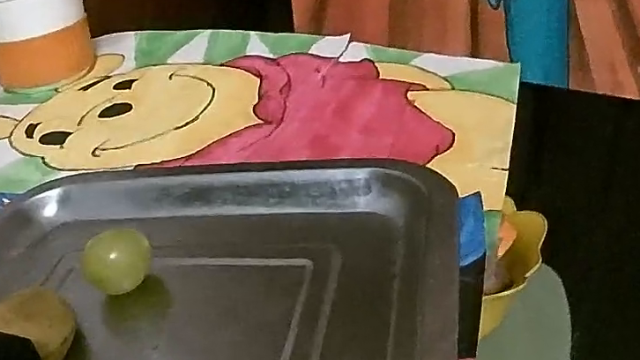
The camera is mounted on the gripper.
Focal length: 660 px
If this photo were mirrored side-to-side, on which side of centre would the green grape seen at (116,258) be: left or right?
Answer: right
Which side edge, right or left, could the green grape seen at (116,258) reach only after the longer sideways trip?
Answer: right
